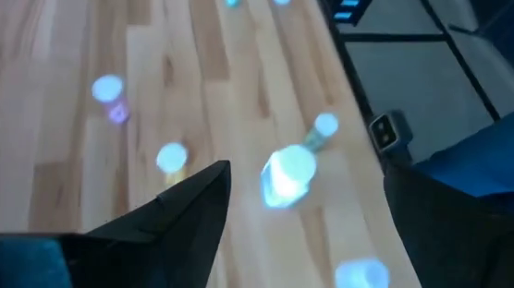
If the image were flipped left-to-right, on which side of the small white-capped bottle at pixel (287, 174) would the pink bottle at pixel (106, 88) be, left or right?
Right.
Someone directly in front of the camera, looking back at it, wants to face the pink bottle at pixel (106, 88). Should they turn left or right?
Right.
To crop the small white-capped bottle at pixel (287, 174) out of the photo while keeping the pink bottle at pixel (106, 88), which edge should you trim from: top or bottom?
Bottom.
